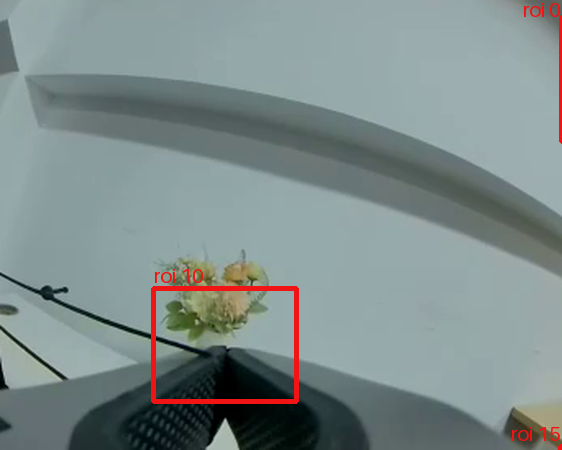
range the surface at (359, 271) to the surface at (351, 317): 135 mm
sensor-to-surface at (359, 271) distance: 719 mm
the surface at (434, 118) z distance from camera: 620 mm
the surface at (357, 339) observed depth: 702 mm
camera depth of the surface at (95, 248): 647 mm
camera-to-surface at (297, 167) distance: 729 mm
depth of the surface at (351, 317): 706 mm
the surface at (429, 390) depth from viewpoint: 709 mm
